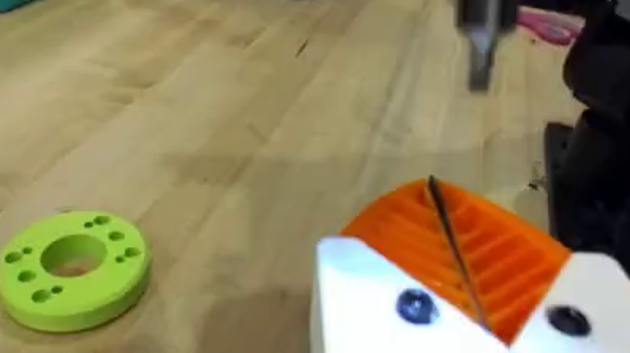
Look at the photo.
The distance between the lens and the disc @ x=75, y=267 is fourteen inches.
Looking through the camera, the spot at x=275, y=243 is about sixteen inches away.
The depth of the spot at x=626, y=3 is sixteen inches.
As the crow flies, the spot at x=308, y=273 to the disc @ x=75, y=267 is six inches.
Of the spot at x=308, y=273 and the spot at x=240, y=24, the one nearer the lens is the spot at x=308, y=273.
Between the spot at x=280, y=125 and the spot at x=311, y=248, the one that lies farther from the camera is the spot at x=280, y=125.
